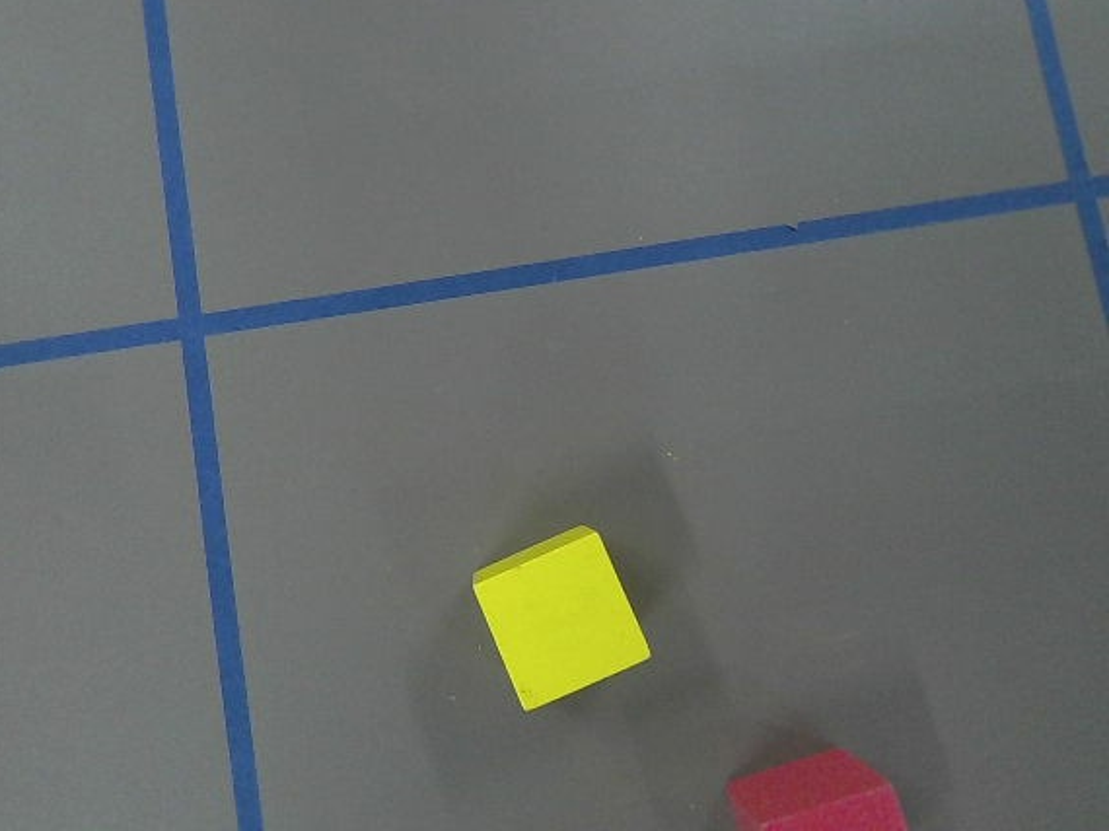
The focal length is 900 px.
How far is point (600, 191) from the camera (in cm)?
39.9
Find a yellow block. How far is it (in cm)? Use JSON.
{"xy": [561, 621], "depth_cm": 33.0}
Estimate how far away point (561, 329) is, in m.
0.392
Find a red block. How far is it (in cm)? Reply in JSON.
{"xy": [829, 791], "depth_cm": 33.7}
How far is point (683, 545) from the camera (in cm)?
38.1
